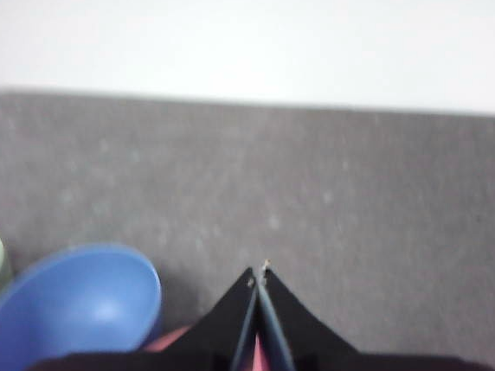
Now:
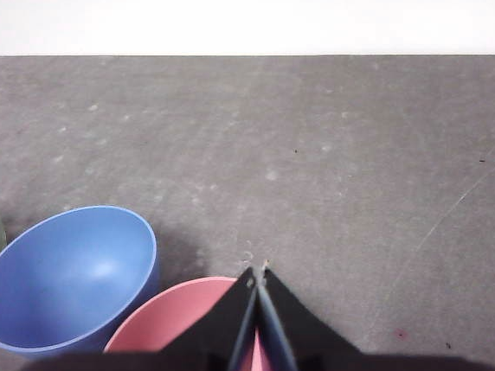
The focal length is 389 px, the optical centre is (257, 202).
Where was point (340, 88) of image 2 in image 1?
[342, 139]
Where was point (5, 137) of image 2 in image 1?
[15, 170]
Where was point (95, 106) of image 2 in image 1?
[106, 144]
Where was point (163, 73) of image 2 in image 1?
[172, 116]
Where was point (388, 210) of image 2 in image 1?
[388, 264]
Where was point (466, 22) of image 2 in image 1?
[463, 83]
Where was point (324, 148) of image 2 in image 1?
[325, 197]
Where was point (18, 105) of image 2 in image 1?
[30, 140]
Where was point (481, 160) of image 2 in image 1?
[478, 218]
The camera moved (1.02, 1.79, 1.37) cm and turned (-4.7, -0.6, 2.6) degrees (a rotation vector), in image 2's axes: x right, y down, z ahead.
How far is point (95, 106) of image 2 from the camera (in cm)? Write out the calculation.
Match in image 1: (106, 144)
Lens distortion: small
Without the rotation = (106, 144) rotated by (4.7, 0.6, -2.6) degrees = (105, 118)
Disparity in y = 118 − 106 = 12 px
Pixels from centre = 118 − 202 = -84 px
Depth = (focal length × move down − pixels from centre × move ahead) ÷ disparity = (389 × 1.79 − (-84) × 1.37) ÷ 12 = (696.31 − (-115.08)) ÷ 12 = 811.39 ÷ 12 = 67.6 cm
